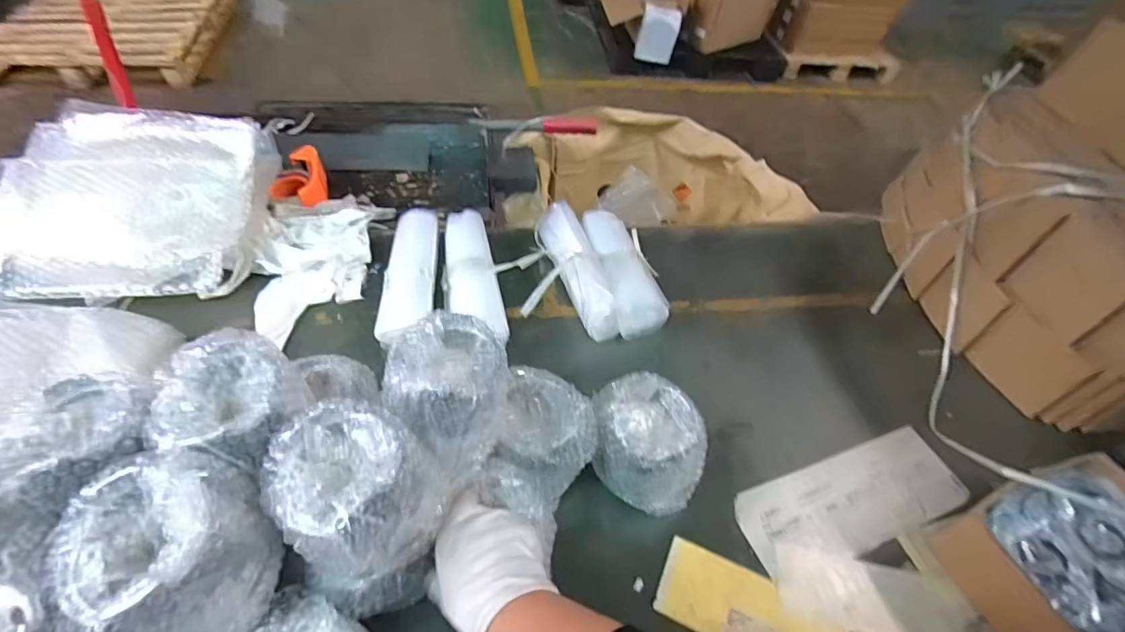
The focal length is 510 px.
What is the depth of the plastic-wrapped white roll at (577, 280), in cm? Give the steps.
Opposite edges: (548, 208), (614, 337)
True size ≈ 22.3 cm
Apparent size = √((614 - 548)² + (337 - 208)²) = 145 px
Distance from the camera = focal length × true size / apparent size = 510 × 22.3 / 145 = 78.4 cm
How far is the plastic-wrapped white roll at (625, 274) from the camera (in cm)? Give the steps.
Opposite edges: (603, 209), (646, 334)
True size ≈ 21.0 cm
Apparent size = √((646 - 603)² + (334 - 209)²) = 132 px
Distance from the camera = focal length × true size / apparent size = 510 × 21.0 / 132 = 81.1 cm
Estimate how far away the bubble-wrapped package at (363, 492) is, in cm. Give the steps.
Opposite edges: (349, 398), (349, 587)
True size ≈ 15.3 cm
Apparent size = 587 - 398 = 189 px
Distance from the camera = focal length × true size / apparent size = 510 × 15.3 / 189 = 41.3 cm
